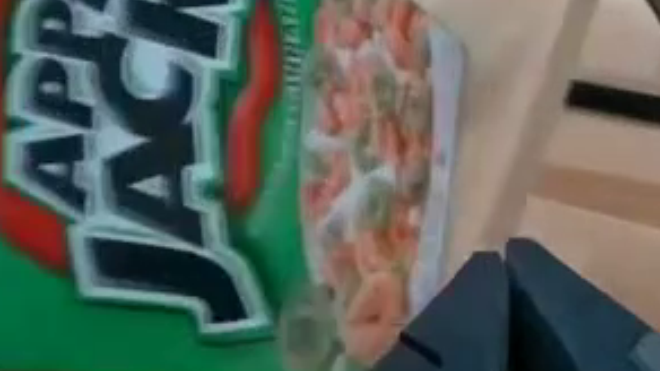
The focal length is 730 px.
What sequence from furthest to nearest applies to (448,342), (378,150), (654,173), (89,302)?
(654,173), (378,150), (89,302), (448,342)

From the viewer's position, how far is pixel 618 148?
27.8 cm

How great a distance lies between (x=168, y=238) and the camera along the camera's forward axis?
3.95 inches

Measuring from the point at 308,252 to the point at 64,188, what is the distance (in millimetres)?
42

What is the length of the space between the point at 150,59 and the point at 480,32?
0.08 meters

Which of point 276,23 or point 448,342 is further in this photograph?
point 276,23

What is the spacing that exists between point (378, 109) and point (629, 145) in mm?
183

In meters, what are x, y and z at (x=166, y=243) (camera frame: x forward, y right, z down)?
(0.100, -0.021, 0.007)

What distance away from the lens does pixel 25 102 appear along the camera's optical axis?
85 mm

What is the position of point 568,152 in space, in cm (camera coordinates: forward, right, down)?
(29.1, 9.8, -1.3)

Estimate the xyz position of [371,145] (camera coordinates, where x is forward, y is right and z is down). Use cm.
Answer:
(12.7, 0.8, -0.7)

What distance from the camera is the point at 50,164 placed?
0.09 meters

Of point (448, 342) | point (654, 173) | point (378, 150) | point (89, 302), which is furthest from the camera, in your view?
point (654, 173)

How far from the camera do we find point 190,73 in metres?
0.10

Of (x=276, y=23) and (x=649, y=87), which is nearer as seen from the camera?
(x=276, y=23)

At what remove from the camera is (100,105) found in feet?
0.30

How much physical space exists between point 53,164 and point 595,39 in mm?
260

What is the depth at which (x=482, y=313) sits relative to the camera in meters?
0.08

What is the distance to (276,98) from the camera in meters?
0.11

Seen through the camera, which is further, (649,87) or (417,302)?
(649,87)

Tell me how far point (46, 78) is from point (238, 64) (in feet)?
0.09

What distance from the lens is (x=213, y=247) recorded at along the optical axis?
4.16 inches
